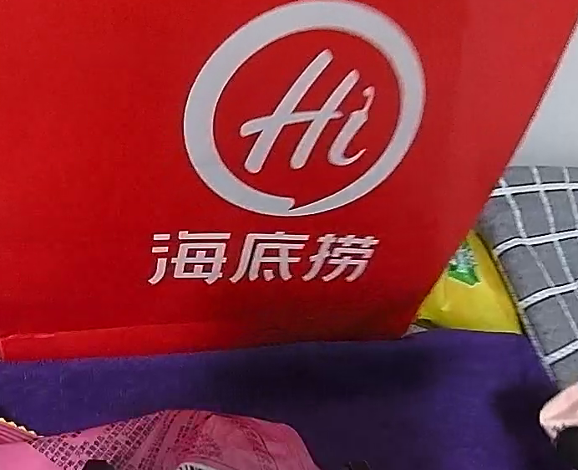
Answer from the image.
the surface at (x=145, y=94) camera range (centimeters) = 14.3
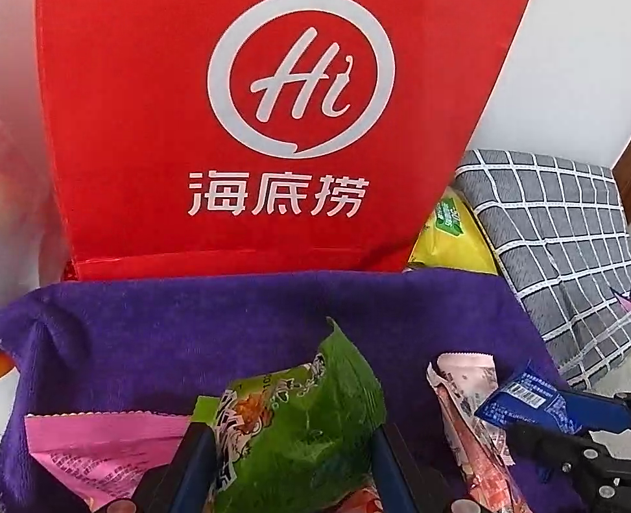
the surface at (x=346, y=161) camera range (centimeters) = 20.4
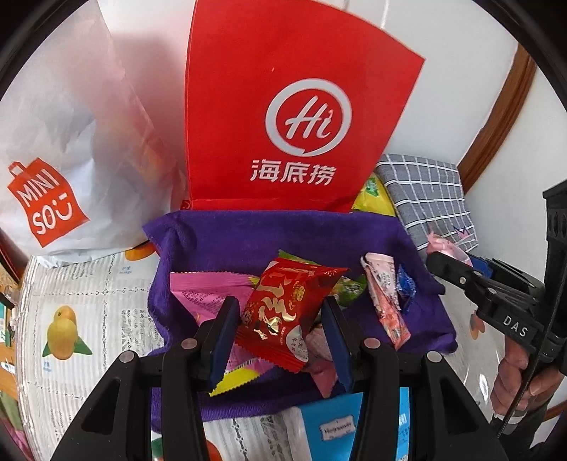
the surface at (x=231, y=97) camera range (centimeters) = 14.5
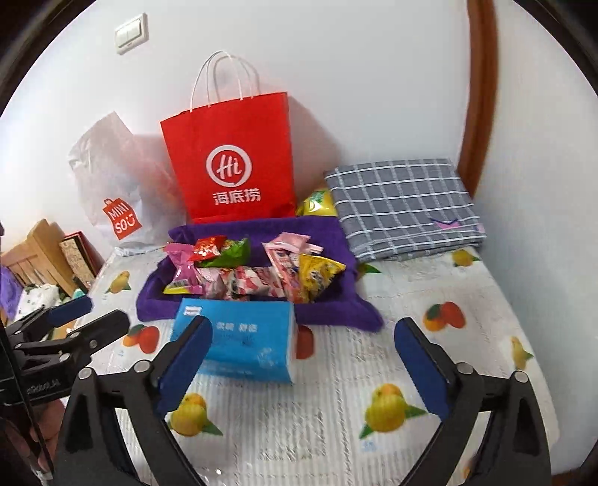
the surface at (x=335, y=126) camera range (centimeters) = 44.8
